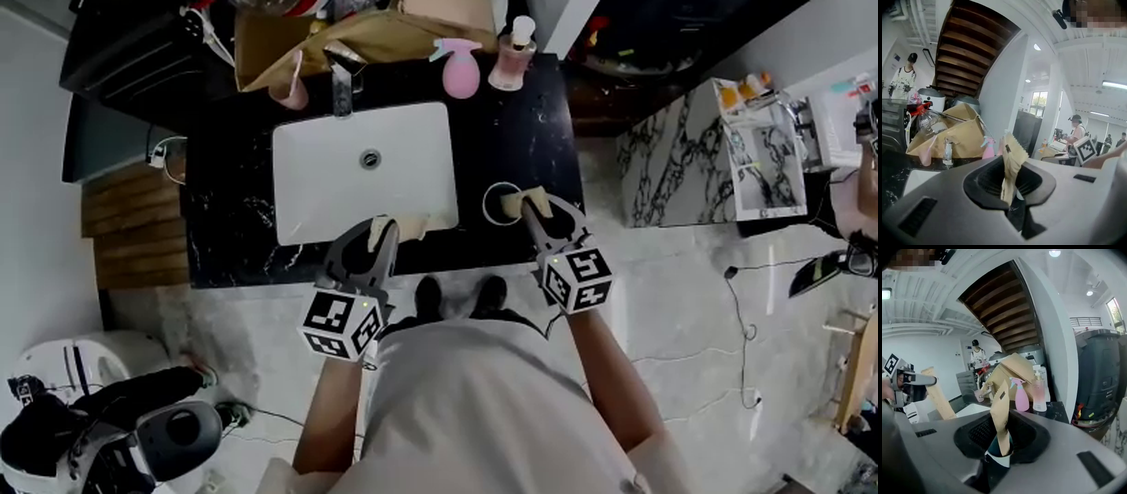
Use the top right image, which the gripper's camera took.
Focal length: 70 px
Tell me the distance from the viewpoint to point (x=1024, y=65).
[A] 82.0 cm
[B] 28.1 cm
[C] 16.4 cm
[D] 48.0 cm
A
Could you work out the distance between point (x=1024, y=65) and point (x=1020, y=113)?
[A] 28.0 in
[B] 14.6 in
A
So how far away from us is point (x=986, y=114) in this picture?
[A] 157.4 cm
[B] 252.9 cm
A
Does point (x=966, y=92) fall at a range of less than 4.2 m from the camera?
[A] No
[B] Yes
B
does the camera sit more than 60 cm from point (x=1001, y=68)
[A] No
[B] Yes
B
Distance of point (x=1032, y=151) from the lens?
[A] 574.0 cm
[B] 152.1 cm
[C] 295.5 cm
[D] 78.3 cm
B
